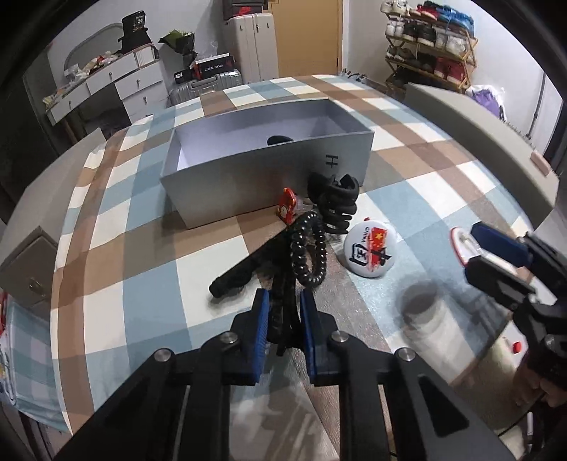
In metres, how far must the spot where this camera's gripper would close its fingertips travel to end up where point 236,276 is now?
0.033

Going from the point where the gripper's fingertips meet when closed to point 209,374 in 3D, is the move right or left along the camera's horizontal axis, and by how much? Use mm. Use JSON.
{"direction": "left", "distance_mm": 24}

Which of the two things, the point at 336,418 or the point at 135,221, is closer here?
the point at 336,418

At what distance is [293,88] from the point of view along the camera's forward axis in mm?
415

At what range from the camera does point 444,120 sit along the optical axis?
1.023 ft

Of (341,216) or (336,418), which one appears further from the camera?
(341,216)

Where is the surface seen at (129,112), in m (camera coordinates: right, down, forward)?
(-1.102, -0.927, 1.056)

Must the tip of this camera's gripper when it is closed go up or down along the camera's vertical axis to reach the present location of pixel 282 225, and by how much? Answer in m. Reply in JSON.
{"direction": "up", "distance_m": 0.050}

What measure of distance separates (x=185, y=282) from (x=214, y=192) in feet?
0.254

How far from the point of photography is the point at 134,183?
0.248 m

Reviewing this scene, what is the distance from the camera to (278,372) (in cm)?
12.3

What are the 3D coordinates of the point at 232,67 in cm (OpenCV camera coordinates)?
(-31.9, -107.7, 99.3)

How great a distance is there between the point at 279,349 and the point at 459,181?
0.302 meters

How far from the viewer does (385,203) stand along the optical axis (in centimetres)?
19.8

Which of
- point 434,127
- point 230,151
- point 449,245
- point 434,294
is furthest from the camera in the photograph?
point 434,127

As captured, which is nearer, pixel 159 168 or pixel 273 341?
pixel 273 341

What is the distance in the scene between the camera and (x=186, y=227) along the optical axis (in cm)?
19.4

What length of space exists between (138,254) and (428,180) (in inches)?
13.15

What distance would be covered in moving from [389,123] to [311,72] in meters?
2.141

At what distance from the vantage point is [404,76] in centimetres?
108.2

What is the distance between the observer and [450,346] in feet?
0.383

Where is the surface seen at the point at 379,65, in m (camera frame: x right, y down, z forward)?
(0.889, -1.643, 1.381)

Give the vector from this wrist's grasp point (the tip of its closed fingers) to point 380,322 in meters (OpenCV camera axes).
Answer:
(0.069, 0.022, 0.006)

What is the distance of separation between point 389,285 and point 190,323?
0.500 ft

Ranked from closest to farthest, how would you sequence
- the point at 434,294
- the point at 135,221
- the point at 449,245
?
1. the point at 434,294
2. the point at 449,245
3. the point at 135,221

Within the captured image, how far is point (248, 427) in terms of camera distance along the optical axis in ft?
0.332

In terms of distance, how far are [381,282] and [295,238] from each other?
8.0 cm
